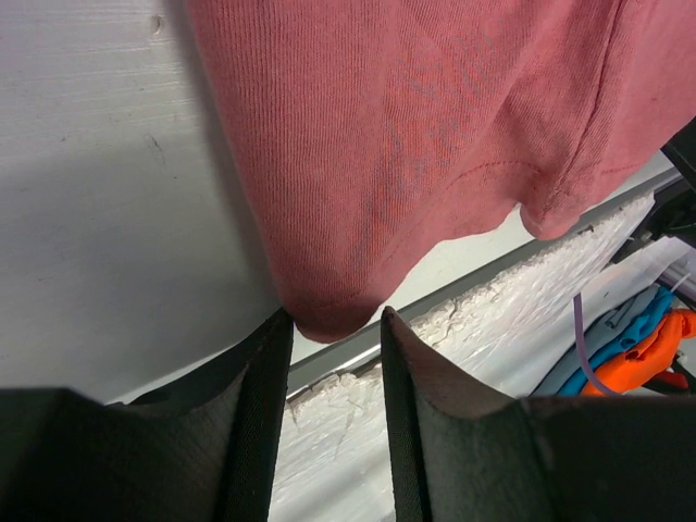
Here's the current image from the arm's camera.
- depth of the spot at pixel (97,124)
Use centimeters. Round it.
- 7 centimeters.
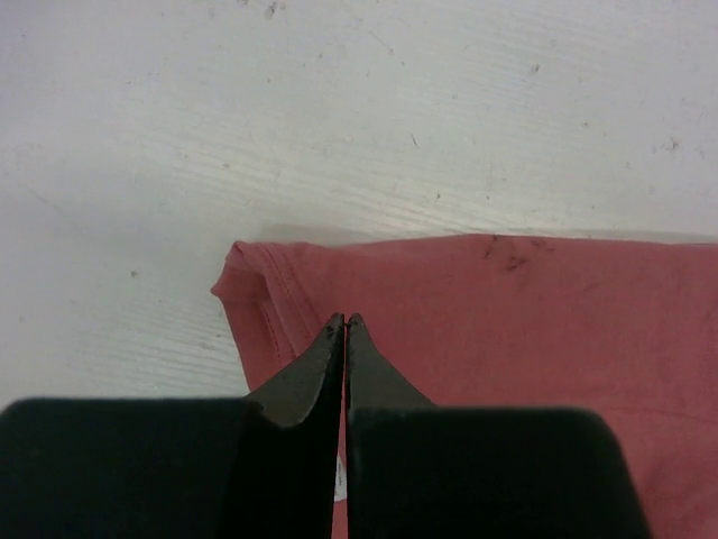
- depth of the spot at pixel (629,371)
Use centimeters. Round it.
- 20 centimeters.
